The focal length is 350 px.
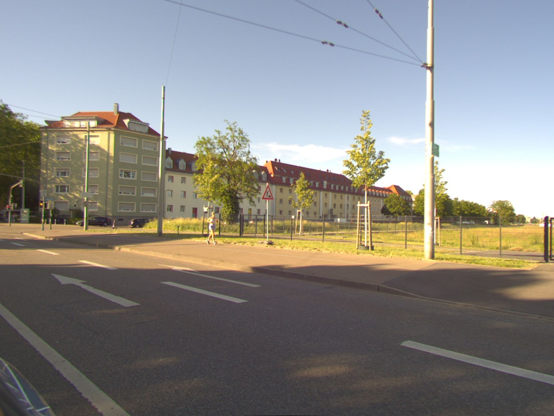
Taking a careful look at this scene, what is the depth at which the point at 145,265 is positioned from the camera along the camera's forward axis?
43.5 feet

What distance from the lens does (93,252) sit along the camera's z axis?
62.3ft

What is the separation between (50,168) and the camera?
209 ft

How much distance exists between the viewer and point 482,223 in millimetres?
14325

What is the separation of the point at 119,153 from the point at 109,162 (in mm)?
2336

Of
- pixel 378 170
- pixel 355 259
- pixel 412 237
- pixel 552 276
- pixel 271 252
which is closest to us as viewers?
pixel 552 276

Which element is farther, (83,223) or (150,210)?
(150,210)

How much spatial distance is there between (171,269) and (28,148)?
67.3 m

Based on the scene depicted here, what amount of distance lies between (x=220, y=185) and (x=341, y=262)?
12.6 meters

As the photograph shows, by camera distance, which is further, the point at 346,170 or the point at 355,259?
the point at 346,170

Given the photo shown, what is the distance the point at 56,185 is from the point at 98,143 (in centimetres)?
1062

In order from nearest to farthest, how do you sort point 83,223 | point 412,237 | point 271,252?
point 271,252 < point 412,237 < point 83,223

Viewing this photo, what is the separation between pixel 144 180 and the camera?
218 feet

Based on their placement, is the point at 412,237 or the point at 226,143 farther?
the point at 226,143

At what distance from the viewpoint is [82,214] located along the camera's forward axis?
60.8 m

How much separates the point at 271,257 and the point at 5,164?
62.9 meters

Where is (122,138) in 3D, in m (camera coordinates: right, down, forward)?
(-27.85, -12.08, 63.17)

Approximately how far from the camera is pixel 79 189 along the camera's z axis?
62760 millimetres

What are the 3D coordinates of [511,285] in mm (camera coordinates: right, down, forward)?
(5591, 1788, 8056)

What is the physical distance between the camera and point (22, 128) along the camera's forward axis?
70.9 m

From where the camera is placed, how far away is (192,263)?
13033mm

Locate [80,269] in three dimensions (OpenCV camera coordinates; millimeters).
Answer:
(-6406, 1949, 11519)

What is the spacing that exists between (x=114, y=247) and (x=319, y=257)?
507 inches
